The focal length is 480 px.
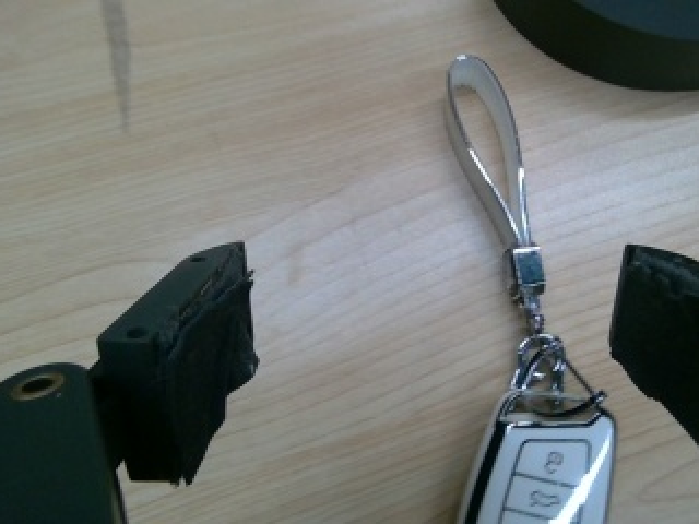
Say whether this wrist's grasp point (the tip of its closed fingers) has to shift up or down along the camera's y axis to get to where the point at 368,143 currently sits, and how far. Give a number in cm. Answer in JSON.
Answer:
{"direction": "up", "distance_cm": 5.4}

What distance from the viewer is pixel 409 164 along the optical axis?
0.181 metres

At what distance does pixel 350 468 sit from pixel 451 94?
5.53 inches

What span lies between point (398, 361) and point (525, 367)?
4.3cm

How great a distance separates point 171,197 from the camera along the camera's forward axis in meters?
0.189

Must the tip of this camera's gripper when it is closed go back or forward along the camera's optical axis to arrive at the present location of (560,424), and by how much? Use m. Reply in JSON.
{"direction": "forward", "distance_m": 0.022}

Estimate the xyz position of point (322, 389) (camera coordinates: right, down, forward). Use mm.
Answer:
(-9, 44, 164)

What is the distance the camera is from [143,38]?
20.9 cm

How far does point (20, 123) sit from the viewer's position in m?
0.204

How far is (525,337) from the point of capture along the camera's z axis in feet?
0.527

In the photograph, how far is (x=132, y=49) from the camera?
208 millimetres

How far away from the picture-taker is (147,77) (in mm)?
204

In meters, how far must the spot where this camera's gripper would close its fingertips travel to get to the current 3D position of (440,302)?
0.057

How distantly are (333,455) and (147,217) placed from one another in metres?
0.113

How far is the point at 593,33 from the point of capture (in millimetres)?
163

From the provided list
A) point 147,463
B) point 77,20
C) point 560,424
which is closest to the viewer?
point 147,463

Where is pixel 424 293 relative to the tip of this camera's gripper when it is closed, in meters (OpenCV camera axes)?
(0.009, 0.004, 0.056)

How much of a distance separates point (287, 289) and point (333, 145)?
5.9 cm

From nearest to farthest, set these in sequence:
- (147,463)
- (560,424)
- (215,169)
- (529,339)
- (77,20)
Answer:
(147,463) < (560,424) < (529,339) < (215,169) < (77,20)

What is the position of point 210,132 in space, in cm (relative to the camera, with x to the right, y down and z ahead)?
(-5.5, -5.2, 19.4)

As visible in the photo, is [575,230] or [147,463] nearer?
[147,463]

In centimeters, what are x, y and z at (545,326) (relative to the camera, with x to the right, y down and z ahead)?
(6.8, 2.3, 16.1)

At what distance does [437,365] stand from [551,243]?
6.1cm

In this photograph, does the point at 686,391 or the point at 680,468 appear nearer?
the point at 686,391

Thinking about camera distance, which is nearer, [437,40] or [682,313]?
[682,313]

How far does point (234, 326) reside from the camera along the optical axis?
91 mm
